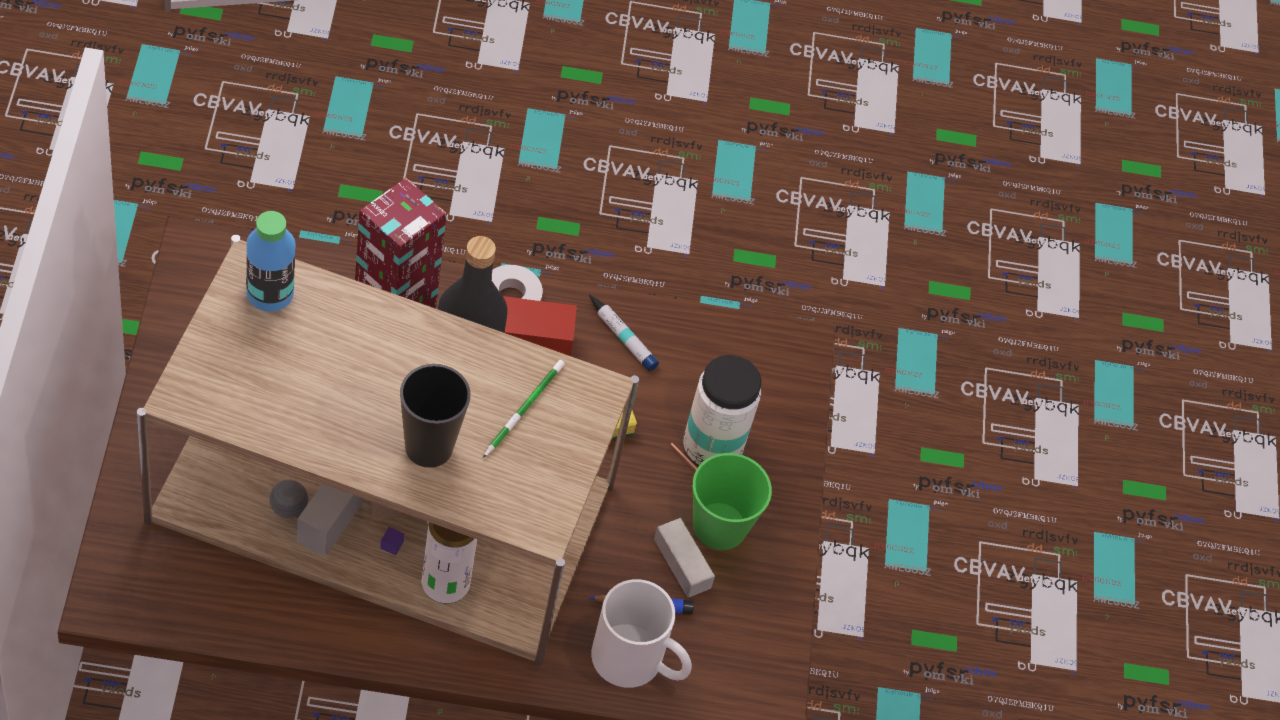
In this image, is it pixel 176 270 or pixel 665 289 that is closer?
pixel 176 270

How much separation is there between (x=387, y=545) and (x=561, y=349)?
32.5cm

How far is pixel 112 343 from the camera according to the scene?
124.48 inches

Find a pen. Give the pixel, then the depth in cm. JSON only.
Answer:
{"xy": [524, 407], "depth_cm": 263.3}

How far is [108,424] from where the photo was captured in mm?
3235

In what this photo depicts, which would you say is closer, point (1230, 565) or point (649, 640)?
point (649, 640)

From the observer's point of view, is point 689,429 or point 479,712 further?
point 479,712

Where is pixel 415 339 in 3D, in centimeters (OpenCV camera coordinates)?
(-23.8, -2.2, 267.1)

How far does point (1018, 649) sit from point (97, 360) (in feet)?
4.367

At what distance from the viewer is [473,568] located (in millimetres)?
2771

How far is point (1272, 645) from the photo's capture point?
140.57 inches

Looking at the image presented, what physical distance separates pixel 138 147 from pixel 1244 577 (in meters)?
1.751

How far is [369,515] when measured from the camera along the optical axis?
9.155 ft

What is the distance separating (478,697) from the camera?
270.5 cm

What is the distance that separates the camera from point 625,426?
275.0cm

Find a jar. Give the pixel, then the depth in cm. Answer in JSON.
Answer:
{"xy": [722, 408], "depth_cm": 279.3}

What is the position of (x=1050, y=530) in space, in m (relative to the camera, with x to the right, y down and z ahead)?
(0.591, 0.245, 3.628)

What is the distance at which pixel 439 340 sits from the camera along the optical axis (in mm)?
2674

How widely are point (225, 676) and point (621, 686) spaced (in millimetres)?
804
